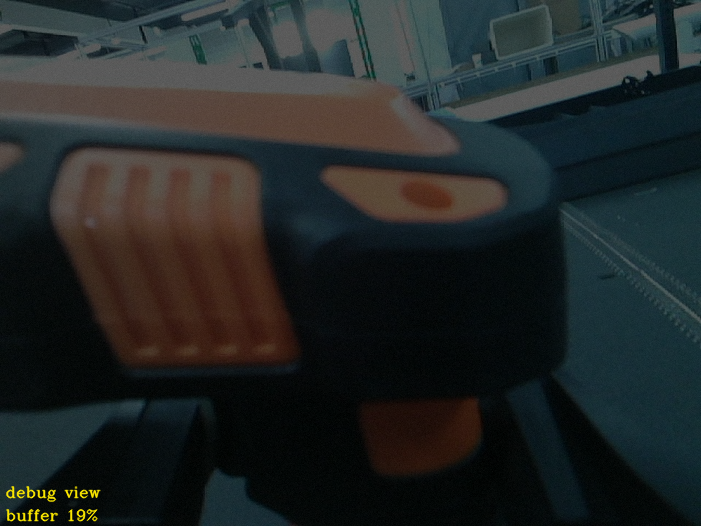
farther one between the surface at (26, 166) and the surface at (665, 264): The surface at (665, 264)
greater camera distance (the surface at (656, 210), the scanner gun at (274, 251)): The surface at (656, 210)
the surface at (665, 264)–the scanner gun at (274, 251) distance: 480mm
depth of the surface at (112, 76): 65mm
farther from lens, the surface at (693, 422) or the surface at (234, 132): The surface at (693, 422)
